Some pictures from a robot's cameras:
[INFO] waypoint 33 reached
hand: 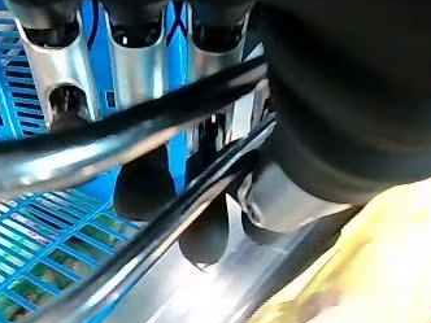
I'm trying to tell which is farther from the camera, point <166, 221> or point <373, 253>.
The farther one is point <373, 253>.
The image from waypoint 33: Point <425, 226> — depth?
Point <425, 226> sits about 269 millimetres away.
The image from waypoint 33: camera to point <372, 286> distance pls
Looks like 259 millimetres.
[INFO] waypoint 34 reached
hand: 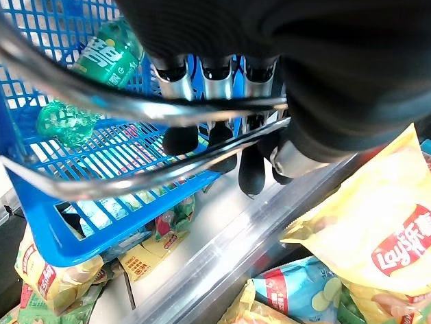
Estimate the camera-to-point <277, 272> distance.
The depth is 307 millimetres.
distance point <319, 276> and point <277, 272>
Around 66 millimetres.
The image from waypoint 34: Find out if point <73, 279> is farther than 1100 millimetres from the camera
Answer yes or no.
no
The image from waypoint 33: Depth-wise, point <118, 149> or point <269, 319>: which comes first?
Point <118, 149> is closest.
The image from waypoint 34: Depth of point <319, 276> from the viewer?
It's 311 millimetres away.
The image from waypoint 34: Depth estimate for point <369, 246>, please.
Estimated at 231 millimetres.
